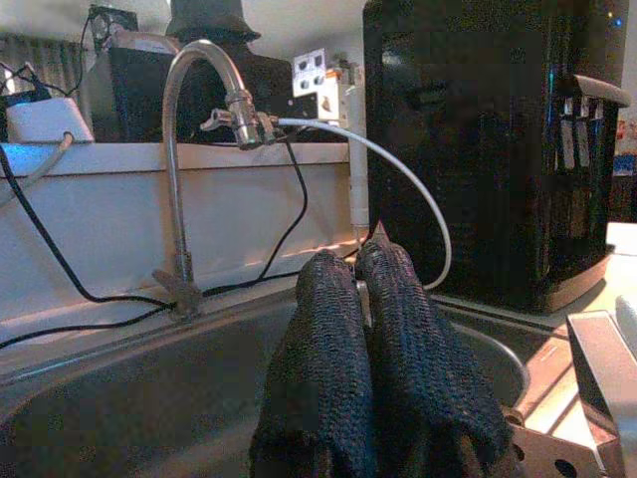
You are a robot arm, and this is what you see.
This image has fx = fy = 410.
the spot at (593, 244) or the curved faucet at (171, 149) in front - the curved faucet at (171, 149)
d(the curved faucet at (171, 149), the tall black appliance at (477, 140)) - 385 mm
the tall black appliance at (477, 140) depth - 508 mm
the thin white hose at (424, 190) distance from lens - 467 mm
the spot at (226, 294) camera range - 615 mm
